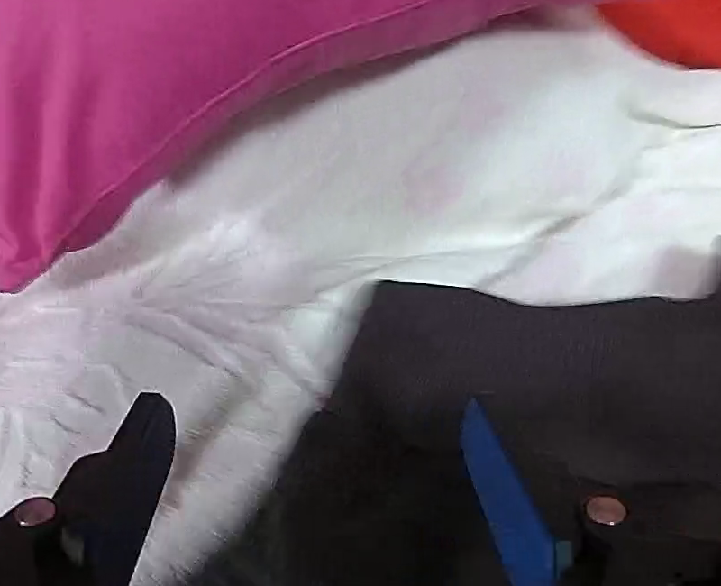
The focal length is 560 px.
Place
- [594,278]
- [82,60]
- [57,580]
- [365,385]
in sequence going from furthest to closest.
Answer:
[594,278] → [365,385] → [82,60] → [57,580]

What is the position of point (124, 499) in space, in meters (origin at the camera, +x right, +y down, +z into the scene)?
(-0.038, 0.035, 0.081)

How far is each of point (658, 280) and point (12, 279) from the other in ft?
0.99

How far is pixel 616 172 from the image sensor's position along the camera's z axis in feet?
1.03

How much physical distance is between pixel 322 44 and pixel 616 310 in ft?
0.54

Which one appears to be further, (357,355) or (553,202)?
(553,202)

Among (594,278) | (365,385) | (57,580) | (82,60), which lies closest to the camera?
(57,580)

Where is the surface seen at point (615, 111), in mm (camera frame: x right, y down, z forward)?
(169, -115, 321)

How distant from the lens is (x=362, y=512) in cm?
17.1

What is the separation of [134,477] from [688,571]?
91mm

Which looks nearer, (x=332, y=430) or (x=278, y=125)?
(x=332, y=430)

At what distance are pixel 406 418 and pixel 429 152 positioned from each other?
0.507ft

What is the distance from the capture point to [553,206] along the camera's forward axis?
0.30 m

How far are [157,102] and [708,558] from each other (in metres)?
0.20

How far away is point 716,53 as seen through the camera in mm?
424

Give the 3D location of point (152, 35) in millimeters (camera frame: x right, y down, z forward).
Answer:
(-70, -87, 163)

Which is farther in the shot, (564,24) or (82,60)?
(564,24)

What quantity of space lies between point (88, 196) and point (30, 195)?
2.3 cm

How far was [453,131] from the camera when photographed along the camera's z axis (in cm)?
29.0

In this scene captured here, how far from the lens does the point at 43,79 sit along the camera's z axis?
159 millimetres

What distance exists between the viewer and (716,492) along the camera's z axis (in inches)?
6.35

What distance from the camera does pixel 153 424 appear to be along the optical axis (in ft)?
0.34

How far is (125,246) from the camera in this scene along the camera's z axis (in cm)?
28.9
